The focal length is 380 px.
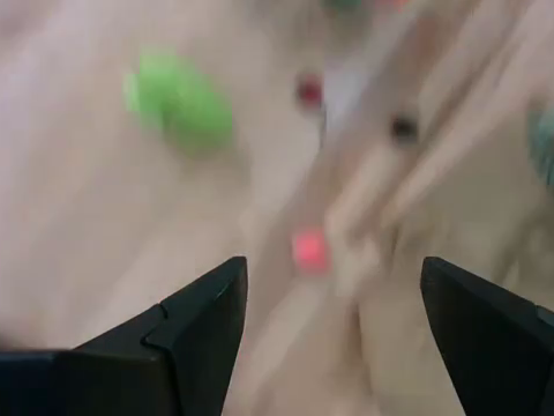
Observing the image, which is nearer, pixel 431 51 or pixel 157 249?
pixel 157 249

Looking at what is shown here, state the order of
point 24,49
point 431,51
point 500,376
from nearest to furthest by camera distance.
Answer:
point 500,376
point 24,49
point 431,51

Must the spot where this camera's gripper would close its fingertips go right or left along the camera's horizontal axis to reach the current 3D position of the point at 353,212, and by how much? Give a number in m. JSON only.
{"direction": "right", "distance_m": 0.050}

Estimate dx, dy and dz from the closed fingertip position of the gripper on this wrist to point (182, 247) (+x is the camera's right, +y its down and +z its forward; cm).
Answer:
(-9.6, 1.3, 20.5)

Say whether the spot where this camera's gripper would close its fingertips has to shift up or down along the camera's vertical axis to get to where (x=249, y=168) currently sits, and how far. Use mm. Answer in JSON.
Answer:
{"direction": "up", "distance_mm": 53}

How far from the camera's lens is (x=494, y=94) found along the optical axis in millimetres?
349

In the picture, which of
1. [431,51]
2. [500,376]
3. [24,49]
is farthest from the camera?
[431,51]

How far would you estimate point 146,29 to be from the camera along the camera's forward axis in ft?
0.98

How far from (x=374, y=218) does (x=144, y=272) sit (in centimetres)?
20.2

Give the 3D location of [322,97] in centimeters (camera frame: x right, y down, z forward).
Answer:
(4.0, -9.6, 32.4)

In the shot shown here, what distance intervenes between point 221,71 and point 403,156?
177 mm

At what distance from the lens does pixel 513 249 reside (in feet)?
1.17

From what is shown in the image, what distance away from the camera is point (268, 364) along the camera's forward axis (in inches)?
13.01

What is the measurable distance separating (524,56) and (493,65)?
3.8 centimetres

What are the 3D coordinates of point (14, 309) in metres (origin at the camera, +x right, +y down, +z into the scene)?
(-0.198, 0.077, 0.297)

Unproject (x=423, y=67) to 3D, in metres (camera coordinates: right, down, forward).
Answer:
(0.136, -0.130, 0.336)

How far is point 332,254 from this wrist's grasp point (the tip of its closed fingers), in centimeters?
22.9

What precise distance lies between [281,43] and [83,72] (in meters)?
0.15

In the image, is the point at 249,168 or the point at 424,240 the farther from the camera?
the point at 424,240

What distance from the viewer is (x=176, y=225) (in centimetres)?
31.2

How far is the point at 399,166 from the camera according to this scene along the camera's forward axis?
1.111 ft

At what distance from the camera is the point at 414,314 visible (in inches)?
12.60

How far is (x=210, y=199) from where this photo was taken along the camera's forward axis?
1.032 ft

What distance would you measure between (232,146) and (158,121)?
0.06 meters

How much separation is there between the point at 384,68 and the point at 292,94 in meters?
0.09

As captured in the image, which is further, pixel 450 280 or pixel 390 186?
pixel 390 186

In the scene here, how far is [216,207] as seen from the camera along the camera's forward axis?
1.035 ft
